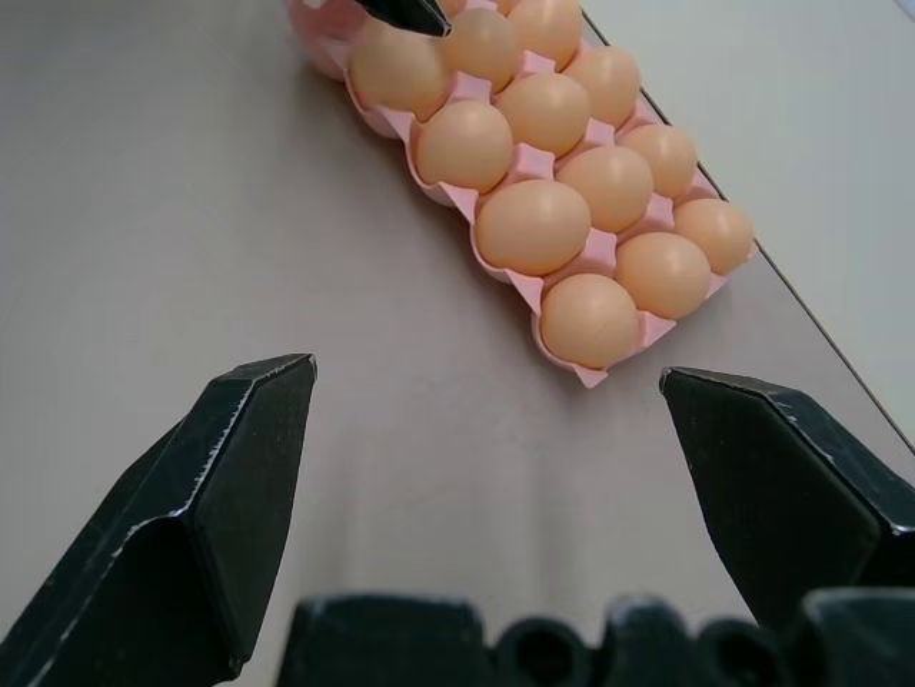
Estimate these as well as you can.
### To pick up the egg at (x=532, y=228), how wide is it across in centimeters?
around 4.5 cm

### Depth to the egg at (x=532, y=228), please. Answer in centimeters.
around 22.3 cm

